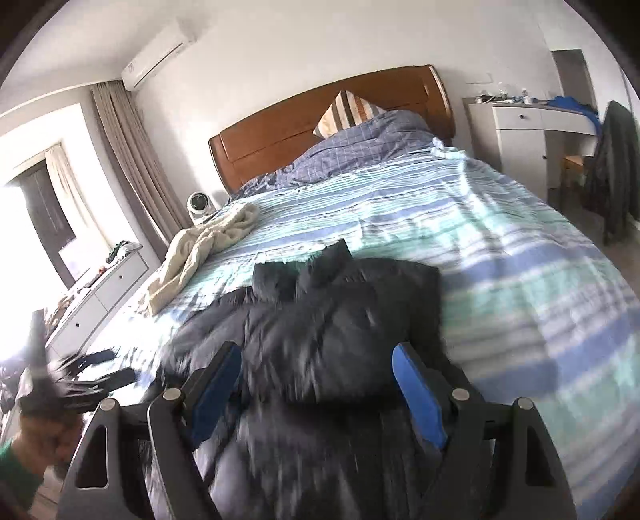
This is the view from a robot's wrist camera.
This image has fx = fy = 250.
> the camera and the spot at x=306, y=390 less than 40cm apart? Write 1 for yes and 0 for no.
1
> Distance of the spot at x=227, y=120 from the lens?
163cm
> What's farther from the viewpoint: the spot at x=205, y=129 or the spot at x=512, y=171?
The spot at x=205, y=129
